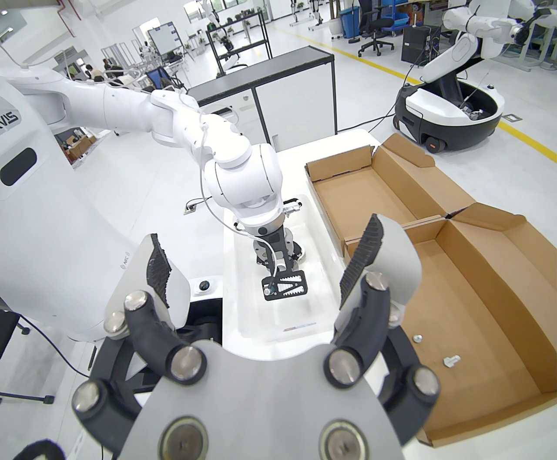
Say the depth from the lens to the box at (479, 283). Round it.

Roughly 0.35 m.

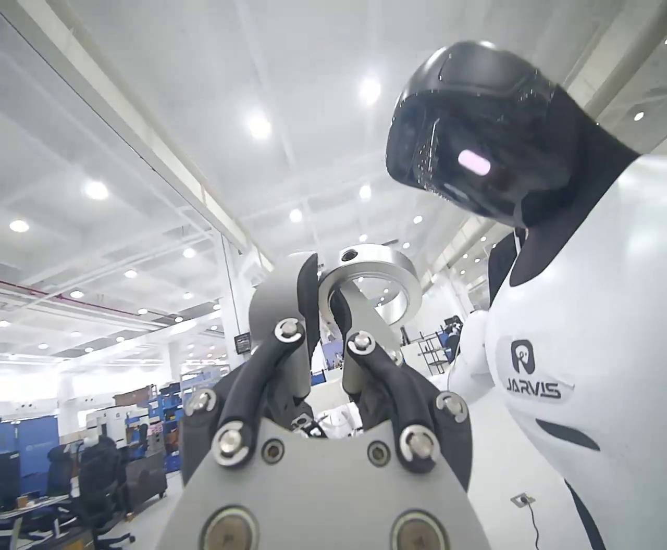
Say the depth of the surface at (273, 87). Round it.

Roughly 3.75 m.

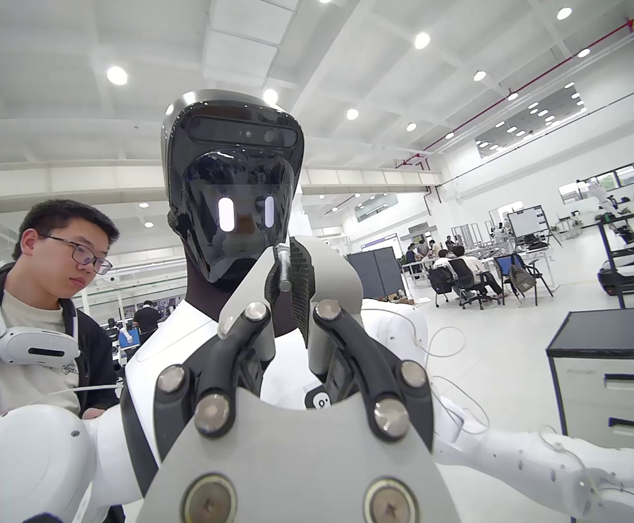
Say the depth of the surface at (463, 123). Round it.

Roughly 5.71 m.

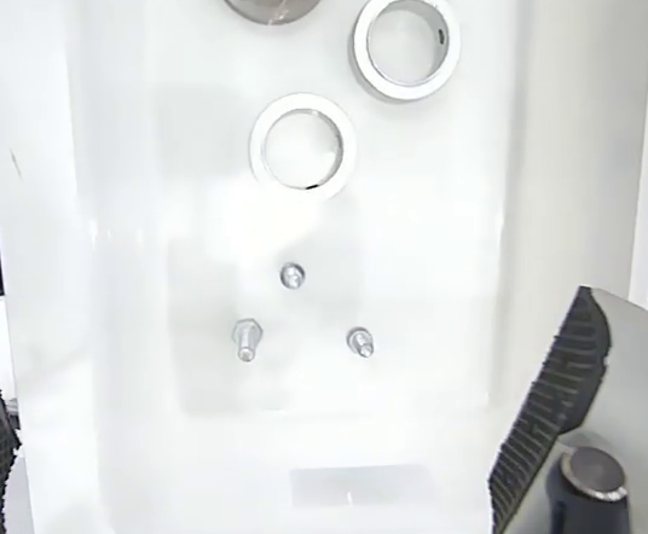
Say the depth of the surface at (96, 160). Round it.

Roughly 0.27 m.

